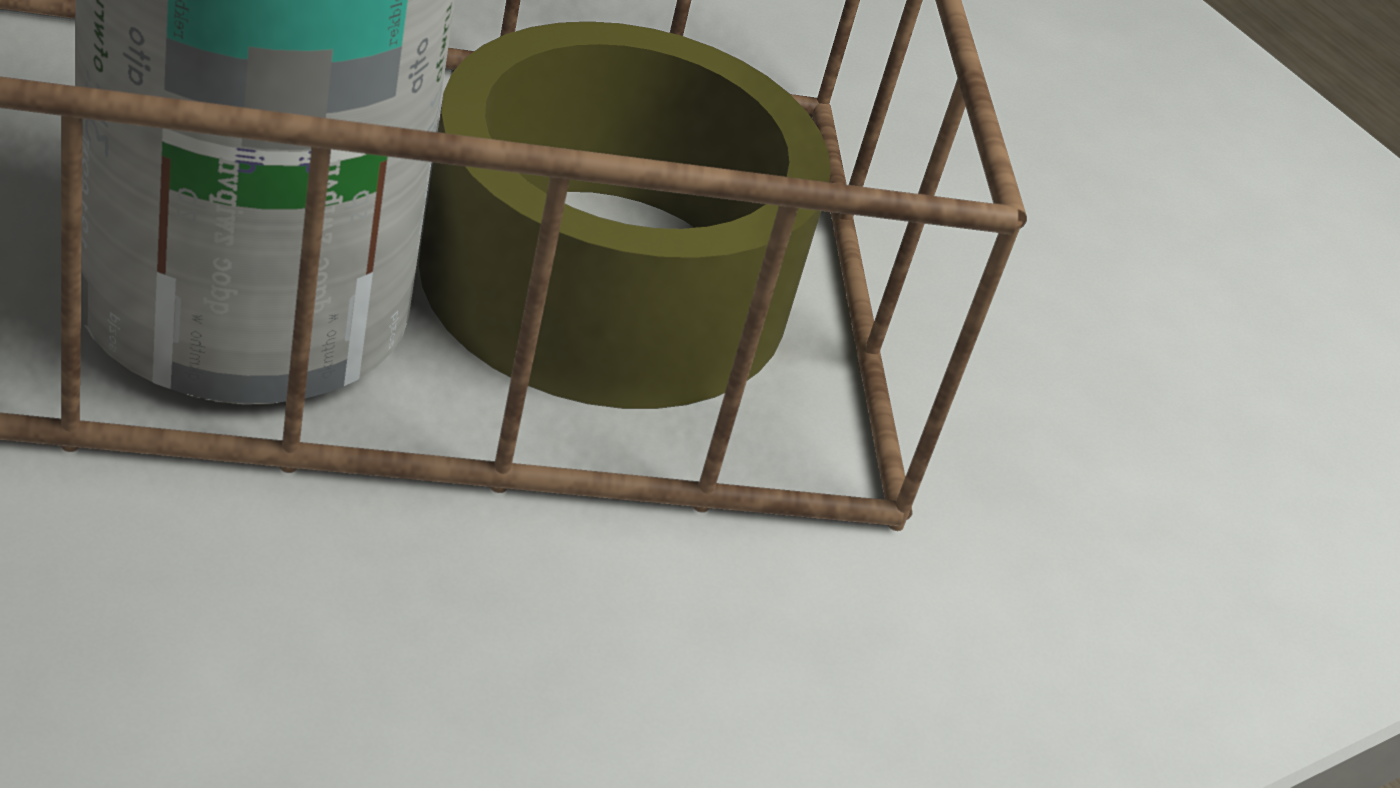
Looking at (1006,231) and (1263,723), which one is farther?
(1263,723)

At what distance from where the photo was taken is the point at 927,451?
1.550 feet

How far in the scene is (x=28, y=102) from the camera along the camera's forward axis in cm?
39.1

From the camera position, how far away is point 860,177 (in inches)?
21.97

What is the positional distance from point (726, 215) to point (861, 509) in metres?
0.105

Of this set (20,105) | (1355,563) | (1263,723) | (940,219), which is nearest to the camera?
(20,105)

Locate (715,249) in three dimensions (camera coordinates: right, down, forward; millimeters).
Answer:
(4, -33, 477)

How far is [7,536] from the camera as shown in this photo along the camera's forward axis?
1.421 feet

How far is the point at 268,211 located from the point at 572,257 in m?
0.074

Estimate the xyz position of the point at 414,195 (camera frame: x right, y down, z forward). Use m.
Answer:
(-0.064, -0.044, 0.460)

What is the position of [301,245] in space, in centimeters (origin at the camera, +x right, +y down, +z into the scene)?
(-8.5, -3.2, 44.1)

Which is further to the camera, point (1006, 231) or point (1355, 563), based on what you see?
point (1355, 563)

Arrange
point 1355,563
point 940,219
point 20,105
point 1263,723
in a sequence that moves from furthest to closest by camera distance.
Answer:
point 1355,563
point 1263,723
point 940,219
point 20,105

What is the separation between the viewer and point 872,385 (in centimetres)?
51.8

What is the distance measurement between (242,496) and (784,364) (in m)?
0.146

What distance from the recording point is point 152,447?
45.4 cm

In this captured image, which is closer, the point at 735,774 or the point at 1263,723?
the point at 735,774

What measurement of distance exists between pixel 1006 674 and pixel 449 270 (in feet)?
0.539

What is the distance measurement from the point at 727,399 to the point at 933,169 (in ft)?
0.261

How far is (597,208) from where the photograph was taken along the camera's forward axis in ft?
1.836

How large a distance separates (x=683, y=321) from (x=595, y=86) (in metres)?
0.087

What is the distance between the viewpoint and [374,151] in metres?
0.405

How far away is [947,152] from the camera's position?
48.5 centimetres
